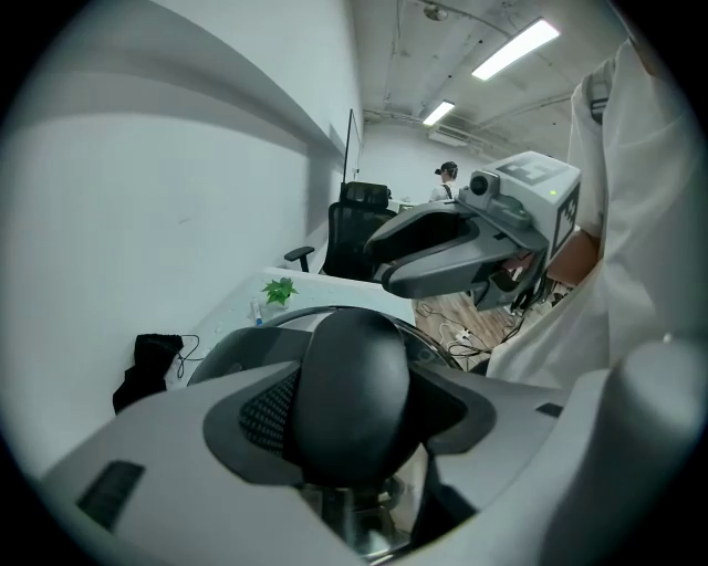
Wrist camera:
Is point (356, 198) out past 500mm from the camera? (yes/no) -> Yes
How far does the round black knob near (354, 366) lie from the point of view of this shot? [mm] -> 94
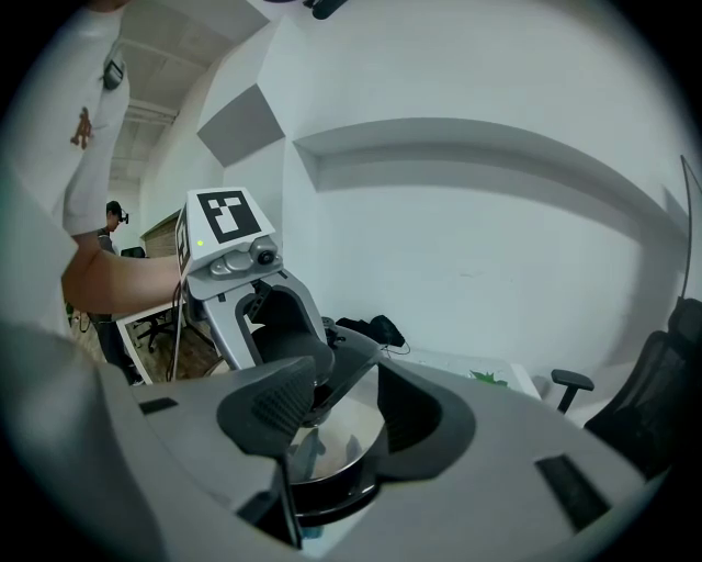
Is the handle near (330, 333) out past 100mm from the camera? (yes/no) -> Yes
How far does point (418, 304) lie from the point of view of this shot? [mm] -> 572
